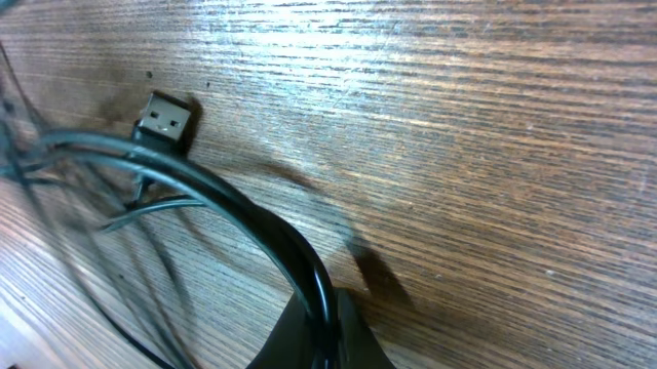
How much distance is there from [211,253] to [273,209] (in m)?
0.04

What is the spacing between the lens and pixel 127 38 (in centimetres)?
11.0

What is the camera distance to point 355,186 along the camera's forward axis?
0.274ft

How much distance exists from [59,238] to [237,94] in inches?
6.64

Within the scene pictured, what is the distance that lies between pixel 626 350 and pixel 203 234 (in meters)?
0.12

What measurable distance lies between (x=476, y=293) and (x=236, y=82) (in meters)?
0.08

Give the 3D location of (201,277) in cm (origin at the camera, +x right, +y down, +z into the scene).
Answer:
(-4.8, 3.7, 12.9)

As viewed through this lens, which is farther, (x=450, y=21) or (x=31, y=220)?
(x=31, y=220)

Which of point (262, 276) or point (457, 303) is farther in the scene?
point (262, 276)

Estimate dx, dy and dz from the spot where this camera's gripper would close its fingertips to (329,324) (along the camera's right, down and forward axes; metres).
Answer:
(0.001, -0.001, -0.015)

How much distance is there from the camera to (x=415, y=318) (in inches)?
3.40

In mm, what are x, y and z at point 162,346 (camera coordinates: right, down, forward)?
(-81, 82, 164)

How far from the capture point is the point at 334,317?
8.1 cm

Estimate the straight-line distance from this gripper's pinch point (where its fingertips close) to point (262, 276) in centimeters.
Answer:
2.7

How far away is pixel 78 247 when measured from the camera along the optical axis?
0.18m

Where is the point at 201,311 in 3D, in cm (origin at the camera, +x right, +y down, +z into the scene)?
(-5.1, 5.3, 13.6)

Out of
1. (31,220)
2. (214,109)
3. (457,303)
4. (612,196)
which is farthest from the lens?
(31,220)

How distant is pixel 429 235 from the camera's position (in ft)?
0.26

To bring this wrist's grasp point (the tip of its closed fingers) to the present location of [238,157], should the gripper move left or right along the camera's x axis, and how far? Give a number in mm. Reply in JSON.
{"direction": "left", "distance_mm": 26}

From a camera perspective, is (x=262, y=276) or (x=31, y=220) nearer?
(x=262, y=276)

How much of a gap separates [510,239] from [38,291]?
0.998ft

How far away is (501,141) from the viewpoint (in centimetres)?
6.5

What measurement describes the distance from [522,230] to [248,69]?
76mm

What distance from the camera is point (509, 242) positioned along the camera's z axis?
0.228 feet

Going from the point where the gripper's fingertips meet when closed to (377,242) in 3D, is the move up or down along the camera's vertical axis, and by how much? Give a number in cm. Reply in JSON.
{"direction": "up", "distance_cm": 2.0}

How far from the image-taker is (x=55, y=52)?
13.4 centimetres

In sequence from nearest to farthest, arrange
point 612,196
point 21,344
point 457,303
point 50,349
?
1. point 612,196
2. point 457,303
3. point 50,349
4. point 21,344
